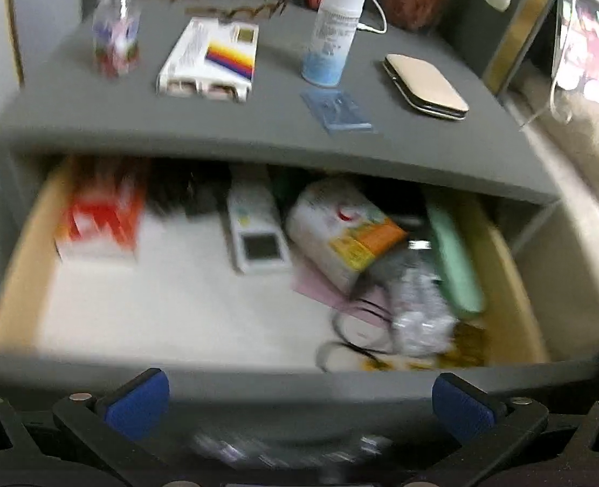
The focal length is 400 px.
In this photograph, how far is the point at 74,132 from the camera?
0.243 meters

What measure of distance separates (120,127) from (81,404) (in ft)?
0.729

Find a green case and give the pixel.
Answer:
(456, 257)

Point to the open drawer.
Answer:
(12, 275)

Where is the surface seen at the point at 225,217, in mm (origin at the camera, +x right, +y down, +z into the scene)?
(-73, -26, 388)

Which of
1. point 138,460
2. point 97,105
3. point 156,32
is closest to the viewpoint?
point 138,460

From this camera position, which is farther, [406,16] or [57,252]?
[406,16]

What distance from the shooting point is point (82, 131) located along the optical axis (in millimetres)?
244

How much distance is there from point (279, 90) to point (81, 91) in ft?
0.562

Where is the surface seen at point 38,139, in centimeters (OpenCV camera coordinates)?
(-18.8, -7.9, 23.5)

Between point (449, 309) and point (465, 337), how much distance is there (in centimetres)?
3.4

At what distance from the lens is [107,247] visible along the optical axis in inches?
12.44

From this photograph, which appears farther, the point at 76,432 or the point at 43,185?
the point at 43,185

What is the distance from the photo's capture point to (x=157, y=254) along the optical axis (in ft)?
1.122

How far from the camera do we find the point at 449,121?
375 mm

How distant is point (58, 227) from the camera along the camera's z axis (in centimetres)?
30.9

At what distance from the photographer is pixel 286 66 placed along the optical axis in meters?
0.374

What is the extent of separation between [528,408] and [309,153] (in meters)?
0.236

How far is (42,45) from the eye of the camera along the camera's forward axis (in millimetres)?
430
